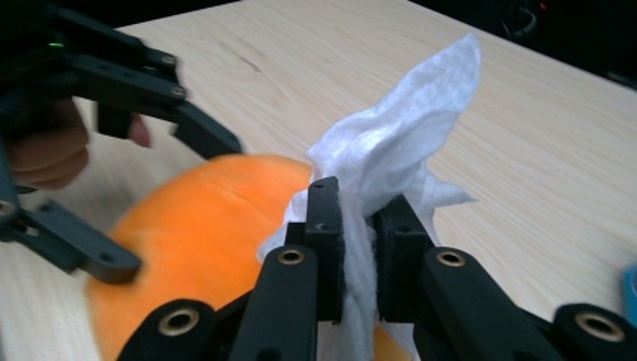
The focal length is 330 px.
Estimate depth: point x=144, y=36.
The depth is 416 millimeters.
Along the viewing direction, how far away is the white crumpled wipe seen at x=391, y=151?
It's 85 millimeters away.
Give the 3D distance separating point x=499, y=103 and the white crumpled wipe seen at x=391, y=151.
About 330 millimeters apart.
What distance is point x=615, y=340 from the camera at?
50 millimeters.
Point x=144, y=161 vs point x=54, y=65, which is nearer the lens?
Point x=54, y=65 sits closer.
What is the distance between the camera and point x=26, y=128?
153 millimeters from the camera.
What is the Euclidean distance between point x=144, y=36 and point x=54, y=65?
Roughly 319 millimeters.
